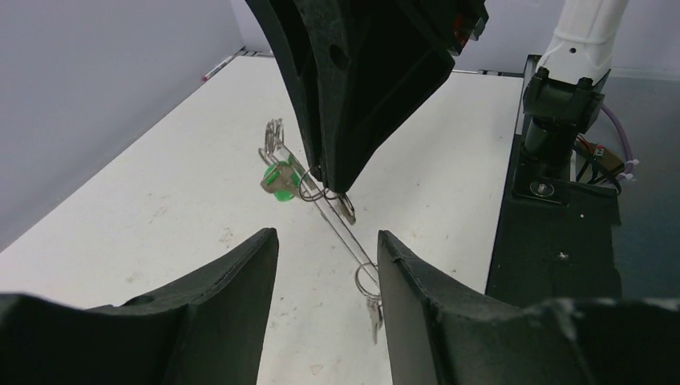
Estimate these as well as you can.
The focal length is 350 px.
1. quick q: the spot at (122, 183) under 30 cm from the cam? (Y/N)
N
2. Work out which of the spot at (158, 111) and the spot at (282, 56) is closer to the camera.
The spot at (282, 56)
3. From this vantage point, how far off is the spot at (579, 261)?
About 40 cm
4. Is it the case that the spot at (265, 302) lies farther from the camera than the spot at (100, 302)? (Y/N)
N
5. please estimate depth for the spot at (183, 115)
About 76 cm
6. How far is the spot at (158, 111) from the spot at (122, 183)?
About 25 cm
